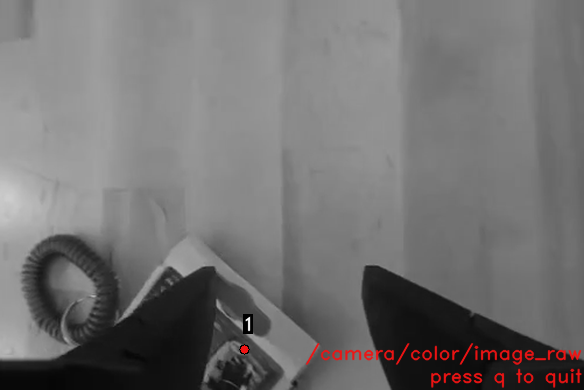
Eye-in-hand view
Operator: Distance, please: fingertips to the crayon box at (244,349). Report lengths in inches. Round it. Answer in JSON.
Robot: {"estimate_in": 2}
